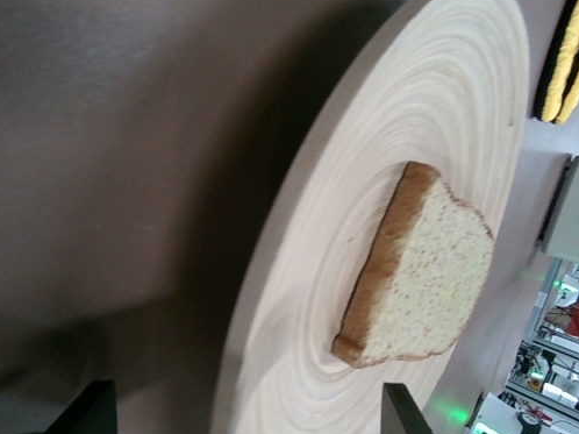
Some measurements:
how far is the plate @ (x=448, y=107) away from the gripper tips
Report lengths in cm. 19.5 centimetres.
